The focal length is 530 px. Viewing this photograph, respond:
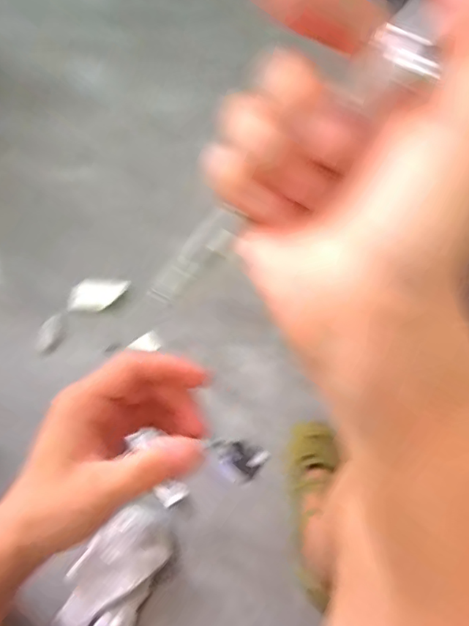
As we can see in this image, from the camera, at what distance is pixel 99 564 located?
68.5 cm

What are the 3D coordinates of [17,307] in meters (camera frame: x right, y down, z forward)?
(-0.533, -0.013, 1.284)

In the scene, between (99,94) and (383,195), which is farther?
(99,94)

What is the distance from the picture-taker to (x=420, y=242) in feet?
0.497

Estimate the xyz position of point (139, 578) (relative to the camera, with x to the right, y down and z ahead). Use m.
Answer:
(-0.124, 0.344, 0.688)

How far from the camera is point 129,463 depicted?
25.2cm

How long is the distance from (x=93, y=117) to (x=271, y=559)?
4.153 feet

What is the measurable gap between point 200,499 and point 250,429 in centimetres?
13.1

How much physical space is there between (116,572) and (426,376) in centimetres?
65.2

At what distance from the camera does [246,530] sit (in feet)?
2.515

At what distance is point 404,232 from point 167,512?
679 mm

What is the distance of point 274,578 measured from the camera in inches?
29.32

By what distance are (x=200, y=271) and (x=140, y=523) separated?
612 mm

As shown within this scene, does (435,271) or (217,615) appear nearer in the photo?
(435,271)

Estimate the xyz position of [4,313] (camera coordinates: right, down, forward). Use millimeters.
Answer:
(-556, 2, 1258)

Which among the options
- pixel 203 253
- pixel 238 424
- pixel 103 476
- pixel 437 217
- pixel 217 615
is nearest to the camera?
pixel 437 217

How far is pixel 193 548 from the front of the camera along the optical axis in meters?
0.755

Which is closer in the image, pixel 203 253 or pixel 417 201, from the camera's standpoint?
pixel 417 201

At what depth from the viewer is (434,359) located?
0.155m

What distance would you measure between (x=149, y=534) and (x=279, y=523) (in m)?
0.192

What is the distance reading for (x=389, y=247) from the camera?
0.154m

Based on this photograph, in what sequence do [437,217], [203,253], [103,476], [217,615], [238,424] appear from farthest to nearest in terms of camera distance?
[238,424] → [217,615] → [103,476] → [203,253] → [437,217]

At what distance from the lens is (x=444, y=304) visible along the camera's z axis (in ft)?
0.499
